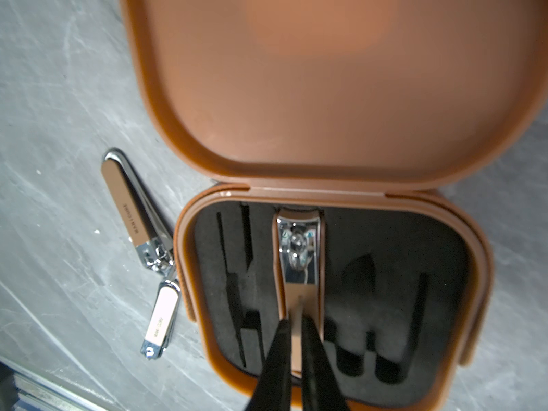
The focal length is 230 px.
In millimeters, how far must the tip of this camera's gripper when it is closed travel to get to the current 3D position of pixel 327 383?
36

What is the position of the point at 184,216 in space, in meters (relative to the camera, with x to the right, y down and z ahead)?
(-0.034, 0.004, 0.089)

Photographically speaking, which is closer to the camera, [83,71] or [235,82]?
[235,82]

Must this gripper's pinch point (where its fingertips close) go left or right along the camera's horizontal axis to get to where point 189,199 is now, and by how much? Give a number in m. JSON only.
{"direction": "left", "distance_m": 0.043}

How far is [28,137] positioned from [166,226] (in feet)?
0.246

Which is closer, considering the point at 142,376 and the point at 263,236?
the point at 263,236

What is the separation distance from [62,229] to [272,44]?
14.6 centimetres

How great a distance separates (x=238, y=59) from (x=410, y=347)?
0.386 feet

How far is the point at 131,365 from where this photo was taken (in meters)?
0.172

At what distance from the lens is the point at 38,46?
9.5cm

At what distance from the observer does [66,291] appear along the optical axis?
0.155 meters

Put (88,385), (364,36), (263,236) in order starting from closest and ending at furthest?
(364,36), (263,236), (88,385)

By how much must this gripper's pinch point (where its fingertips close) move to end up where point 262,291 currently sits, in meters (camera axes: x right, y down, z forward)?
(-0.009, -0.015, 0.003)

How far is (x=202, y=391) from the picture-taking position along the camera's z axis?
0.533 ft

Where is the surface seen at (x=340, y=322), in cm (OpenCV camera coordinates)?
(2.8, 4.6, 9.6)

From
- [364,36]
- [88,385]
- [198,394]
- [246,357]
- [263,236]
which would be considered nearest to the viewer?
[364,36]

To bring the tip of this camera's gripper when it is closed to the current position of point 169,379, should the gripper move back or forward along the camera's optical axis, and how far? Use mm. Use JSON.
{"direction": "forward", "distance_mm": 71}

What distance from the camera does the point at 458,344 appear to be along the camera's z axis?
3.33 inches

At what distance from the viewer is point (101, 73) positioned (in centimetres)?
9.2

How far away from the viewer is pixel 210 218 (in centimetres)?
9.0

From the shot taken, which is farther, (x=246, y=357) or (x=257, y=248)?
(x=246, y=357)

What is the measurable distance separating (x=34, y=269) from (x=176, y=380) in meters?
0.114

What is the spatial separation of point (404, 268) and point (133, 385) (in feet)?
0.696

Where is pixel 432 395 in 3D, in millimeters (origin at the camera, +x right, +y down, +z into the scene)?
(68, 76, 97)

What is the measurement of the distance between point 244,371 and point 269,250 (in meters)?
0.071

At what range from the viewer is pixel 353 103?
0.066m

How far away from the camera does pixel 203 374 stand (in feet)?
0.506
